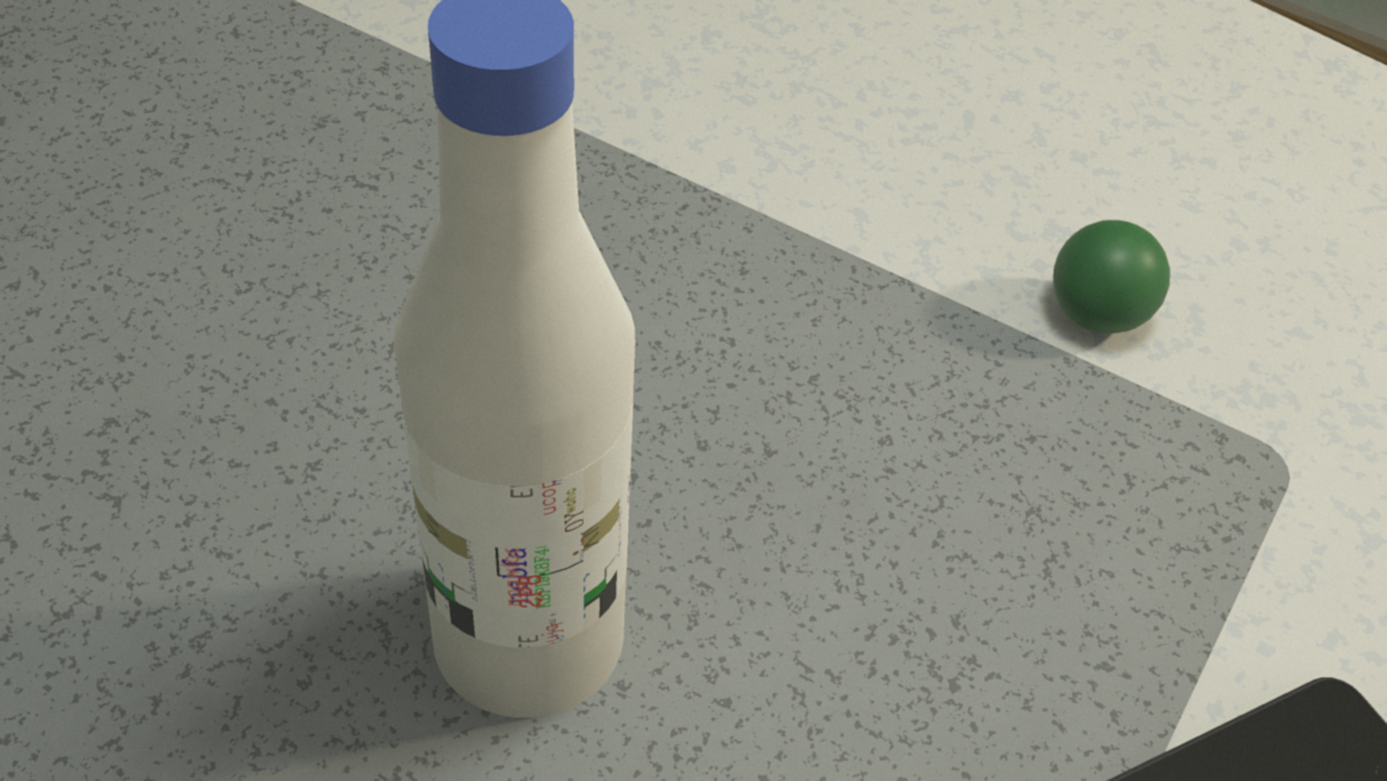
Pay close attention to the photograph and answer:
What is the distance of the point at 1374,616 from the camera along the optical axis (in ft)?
1.702

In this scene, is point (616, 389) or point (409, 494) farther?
point (409, 494)

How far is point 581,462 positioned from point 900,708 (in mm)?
154

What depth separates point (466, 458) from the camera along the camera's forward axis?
1.260 feet

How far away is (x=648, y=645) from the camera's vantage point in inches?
19.48

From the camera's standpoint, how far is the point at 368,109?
660mm

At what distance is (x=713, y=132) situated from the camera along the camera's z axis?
0.665 metres

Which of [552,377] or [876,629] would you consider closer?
[552,377]

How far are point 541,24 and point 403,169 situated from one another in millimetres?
326

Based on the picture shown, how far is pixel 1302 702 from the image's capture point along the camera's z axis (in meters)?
0.485

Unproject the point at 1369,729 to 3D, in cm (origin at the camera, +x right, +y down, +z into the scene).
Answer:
(20.7, 10.4, 48.0)

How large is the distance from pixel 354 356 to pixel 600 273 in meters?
0.220

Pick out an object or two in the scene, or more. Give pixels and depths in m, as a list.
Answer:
- ball (1112, 277): 0.568 m

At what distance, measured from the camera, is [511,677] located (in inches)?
18.04

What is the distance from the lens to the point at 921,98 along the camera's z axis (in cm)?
68.8

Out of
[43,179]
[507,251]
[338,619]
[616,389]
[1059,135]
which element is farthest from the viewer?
[1059,135]

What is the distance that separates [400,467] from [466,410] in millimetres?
172

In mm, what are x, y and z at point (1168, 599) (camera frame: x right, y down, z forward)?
(157, 69, 518)
